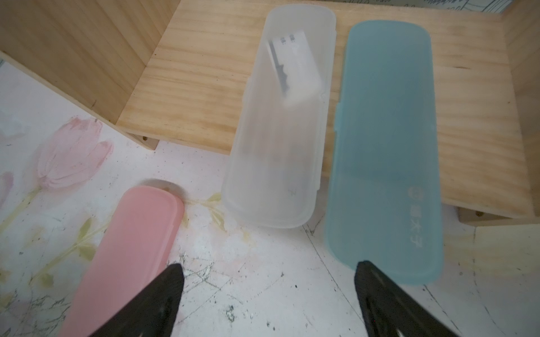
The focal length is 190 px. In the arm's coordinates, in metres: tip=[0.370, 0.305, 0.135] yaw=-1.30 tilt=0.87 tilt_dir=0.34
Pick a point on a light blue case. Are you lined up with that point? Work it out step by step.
Light blue case: at (383, 213)
Spot straight below the gripper: (277, 261)
Gap right in the image ≈ 0.077 m
Gap up in the image ≈ 0.031 m
Image right, in the arm's axes = (cos(yaw), sin(yaw)) = (cos(-1.30), sin(-1.30)) = (0.267, -0.964)
Image up, in the arm's axes = (-sin(yaw), cos(yaw)) = (0.964, 0.267)
Move = gap right * image right + gap up * image up = 0.077 * (0.267, -0.964) + 0.031 * (0.964, 0.267) = (0.050, -0.066) m
Goal = tip + move = (0.370, 0.305) + (0.050, -0.066) = (0.420, 0.239) m
Length of the move = sqrt(0.050^2 + (-0.066)^2) = 0.083 m
Lined up (within 0.02 m)? 0.083 >= 0.02, so no
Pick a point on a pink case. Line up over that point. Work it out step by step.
Pink case: at (132, 254)
Spot straight below the gripper: (277, 261)
Gap right in the image ≈ -0.155 m
Gap up in the image ≈ 0.005 m
Image right, in the arm's axes = (cos(yaw), sin(yaw)) = (cos(-1.30), sin(-1.30)) = (0.267, -0.964)
Image up, in the arm's axes = (-sin(yaw), cos(yaw)) = (0.964, 0.267)
Move = gap right * image right + gap up * image up = -0.155 * (0.267, -0.964) + 0.005 * (0.964, 0.267) = (-0.037, 0.151) m
Goal = tip + move = (0.370, 0.305) + (-0.037, 0.151) = (0.333, 0.456) m
Length of the move = sqrt((-0.037)^2 + 0.151^2) = 0.155 m
Lined up before moving (within 0.02 m)? 0.155 >= 0.02, so no
